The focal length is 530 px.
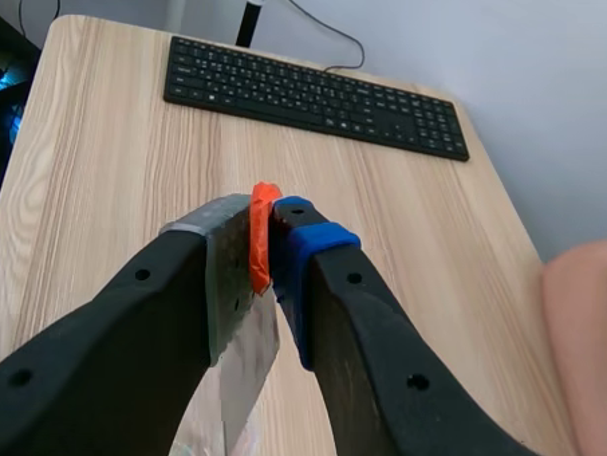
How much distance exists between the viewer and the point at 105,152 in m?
0.528

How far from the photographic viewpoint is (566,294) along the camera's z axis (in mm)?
550

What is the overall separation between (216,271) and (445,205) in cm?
57.1

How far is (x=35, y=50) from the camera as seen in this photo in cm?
95.5

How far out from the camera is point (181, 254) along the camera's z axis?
96 mm

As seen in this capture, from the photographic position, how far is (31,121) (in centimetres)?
52.1

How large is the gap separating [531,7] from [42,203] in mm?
642

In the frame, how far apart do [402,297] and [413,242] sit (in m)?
0.079

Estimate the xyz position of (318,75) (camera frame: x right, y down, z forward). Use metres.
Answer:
(0.020, -0.207, 0.703)

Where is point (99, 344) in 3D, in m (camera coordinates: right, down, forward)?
(-0.027, 0.016, 0.072)

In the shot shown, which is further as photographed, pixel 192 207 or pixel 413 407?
pixel 192 207

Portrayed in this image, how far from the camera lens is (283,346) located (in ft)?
1.503

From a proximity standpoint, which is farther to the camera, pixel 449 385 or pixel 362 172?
pixel 362 172

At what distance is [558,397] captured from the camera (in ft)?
1.691

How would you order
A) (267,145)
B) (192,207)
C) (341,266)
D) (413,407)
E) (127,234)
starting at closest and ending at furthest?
(413,407) → (341,266) → (127,234) → (192,207) → (267,145)

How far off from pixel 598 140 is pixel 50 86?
708mm

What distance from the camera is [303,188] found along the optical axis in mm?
587

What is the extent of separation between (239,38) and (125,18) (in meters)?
0.377

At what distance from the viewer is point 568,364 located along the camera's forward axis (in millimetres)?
515

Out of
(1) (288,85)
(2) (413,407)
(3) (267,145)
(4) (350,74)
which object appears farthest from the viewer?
(4) (350,74)

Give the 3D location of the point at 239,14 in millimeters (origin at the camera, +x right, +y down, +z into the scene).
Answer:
(-118, -392, 944)

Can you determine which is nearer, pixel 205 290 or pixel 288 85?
pixel 205 290

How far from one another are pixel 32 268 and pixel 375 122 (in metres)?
0.443
